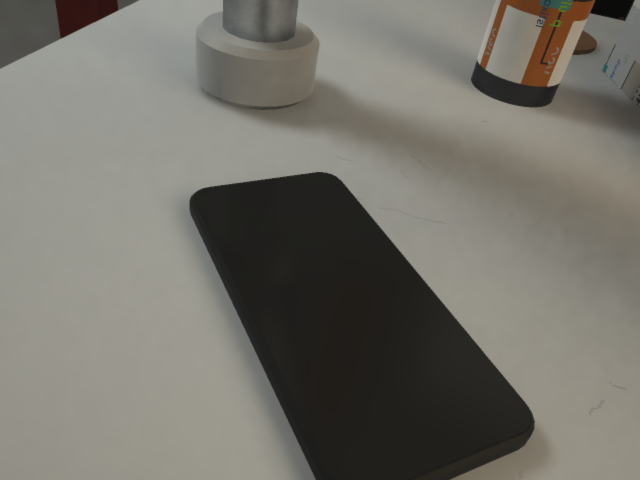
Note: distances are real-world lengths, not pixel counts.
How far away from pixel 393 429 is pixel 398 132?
0.203 m

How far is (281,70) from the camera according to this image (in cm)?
31.3

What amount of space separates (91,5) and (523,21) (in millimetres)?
1819

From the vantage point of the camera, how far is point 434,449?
0.163m

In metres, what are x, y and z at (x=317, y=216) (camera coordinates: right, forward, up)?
(-0.001, 0.242, 0.010)

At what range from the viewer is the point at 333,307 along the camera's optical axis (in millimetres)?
201

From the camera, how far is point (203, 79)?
326mm

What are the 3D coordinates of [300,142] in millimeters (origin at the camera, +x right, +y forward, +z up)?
(-10, 305, 52)

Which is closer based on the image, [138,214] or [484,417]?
[484,417]

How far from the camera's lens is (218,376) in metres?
0.182

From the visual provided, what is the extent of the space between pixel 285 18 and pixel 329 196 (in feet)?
0.391

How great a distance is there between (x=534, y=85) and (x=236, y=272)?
0.265 meters

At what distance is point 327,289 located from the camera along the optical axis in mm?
208

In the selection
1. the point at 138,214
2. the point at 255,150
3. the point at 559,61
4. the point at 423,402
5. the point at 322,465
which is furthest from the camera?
the point at 559,61

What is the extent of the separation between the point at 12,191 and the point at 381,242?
15.6 centimetres

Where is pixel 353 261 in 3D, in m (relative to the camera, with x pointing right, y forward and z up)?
(0.013, 0.222, -0.008)

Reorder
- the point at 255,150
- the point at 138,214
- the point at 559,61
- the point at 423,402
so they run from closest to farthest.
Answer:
the point at 423,402
the point at 138,214
the point at 255,150
the point at 559,61

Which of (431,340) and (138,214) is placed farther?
(138,214)

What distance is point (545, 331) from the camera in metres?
0.219

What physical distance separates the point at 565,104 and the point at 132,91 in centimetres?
28.8

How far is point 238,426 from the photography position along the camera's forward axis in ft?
0.555

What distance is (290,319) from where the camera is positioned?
0.194 meters

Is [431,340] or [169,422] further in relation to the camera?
[431,340]
